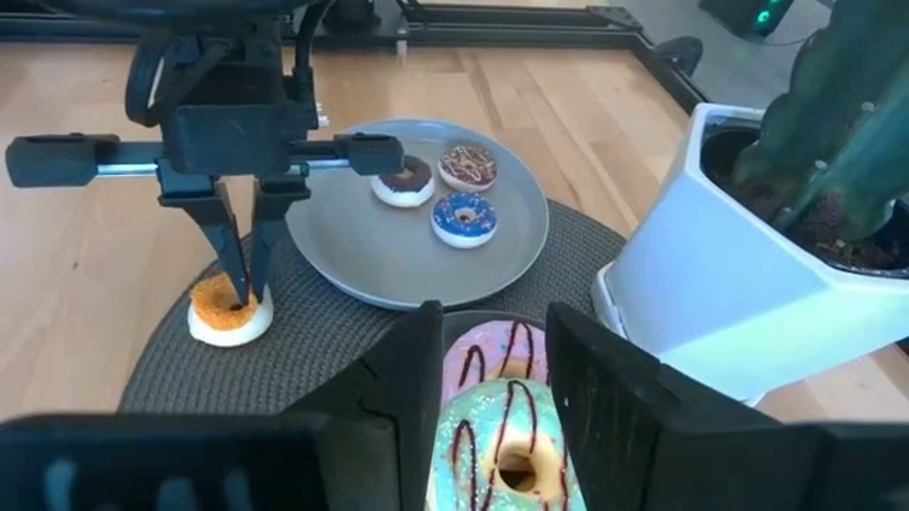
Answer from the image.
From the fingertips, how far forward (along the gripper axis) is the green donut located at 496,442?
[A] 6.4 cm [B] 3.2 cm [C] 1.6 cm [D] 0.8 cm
A
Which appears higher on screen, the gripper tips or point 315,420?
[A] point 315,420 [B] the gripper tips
B
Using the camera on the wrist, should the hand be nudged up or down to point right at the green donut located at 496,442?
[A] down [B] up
A
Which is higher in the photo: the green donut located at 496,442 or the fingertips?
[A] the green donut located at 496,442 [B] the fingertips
B
